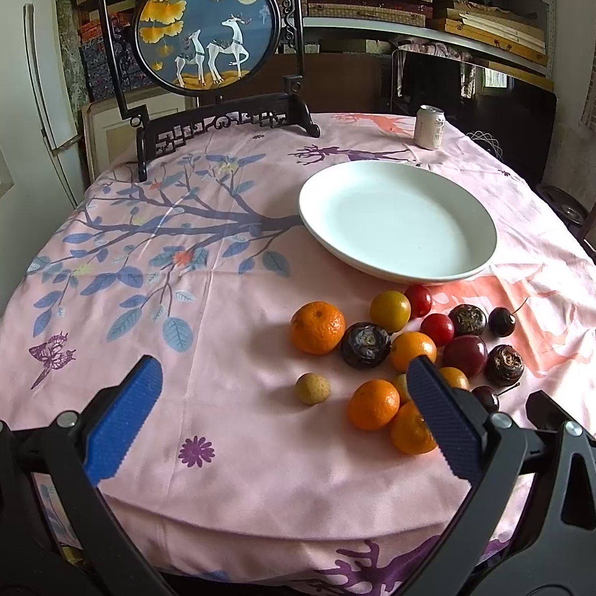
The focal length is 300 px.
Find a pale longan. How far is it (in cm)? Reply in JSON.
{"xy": [312, 388], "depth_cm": 20.3}
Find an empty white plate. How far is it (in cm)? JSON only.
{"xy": [397, 220], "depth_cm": 36.1}
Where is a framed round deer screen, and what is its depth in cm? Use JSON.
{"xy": [204, 34], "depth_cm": 43.3}
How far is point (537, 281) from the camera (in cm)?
27.5
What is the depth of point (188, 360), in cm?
24.1
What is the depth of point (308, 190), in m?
0.373
